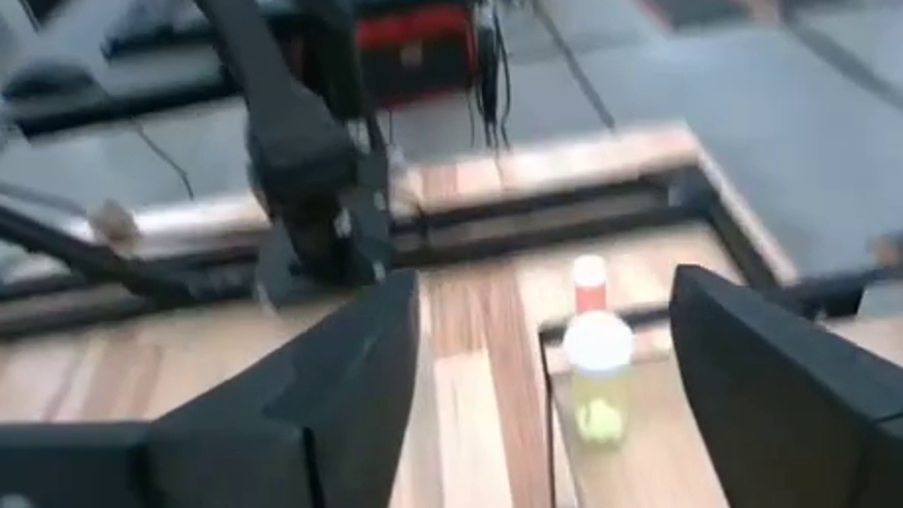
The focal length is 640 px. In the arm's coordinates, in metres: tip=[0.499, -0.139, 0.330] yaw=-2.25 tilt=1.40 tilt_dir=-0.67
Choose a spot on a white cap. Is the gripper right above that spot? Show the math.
White cap: pixel (601, 333)
Spot straight below the gripper: below the picture
Gap right in the picture ≈ 0.023 m
Gap up in the picture ≈ 0.106 m
Picture right, in the arm's axes = (cos(yaw), sin(yaw)) = (cos(-2.25), sin(-2.25)) = (-0.628, -0.778)
Picture up, in the arm's axes = (-sin(yaw), cos(yaw)) = (0.778, -0.628)
Move = gap right × picture right + gap up × picture up = 0.023 × (-0.628, -0.778) + 0.106 × (0.778, -0.628) = (0.068, -0.084) m
Goal = tip + move = (0.499, -0.139) + (0.068, -0.084) = (0.567, -0.223) m
Length of the move = √(0.068² + (-0.084)²) = 0.108 m
Lined up (within 0.02 m)? 0.108 ≥ 0.02, so no
